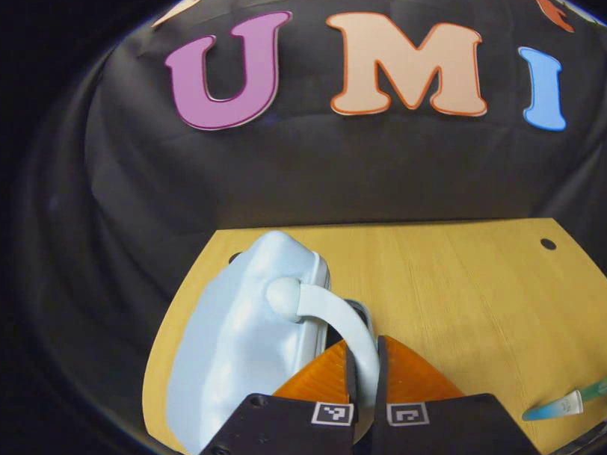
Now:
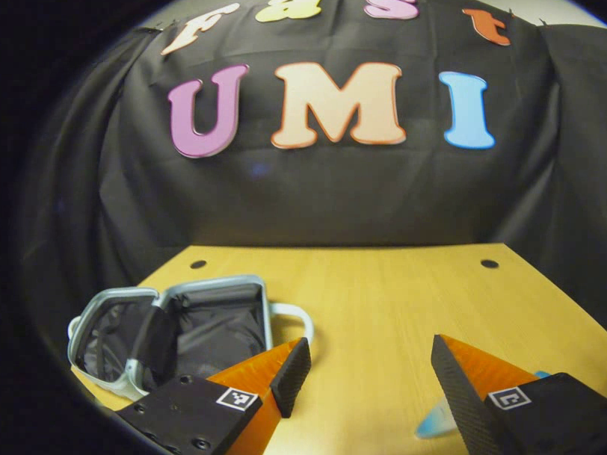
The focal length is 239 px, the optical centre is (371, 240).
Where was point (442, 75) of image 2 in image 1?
[521, 50]
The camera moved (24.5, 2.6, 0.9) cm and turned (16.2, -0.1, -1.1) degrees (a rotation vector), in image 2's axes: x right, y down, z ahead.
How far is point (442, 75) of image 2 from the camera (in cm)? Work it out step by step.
Match in image 1: (521, 50)
Lens distortion: too large to triangulate
Depth by eye ≈ 48.5 cm
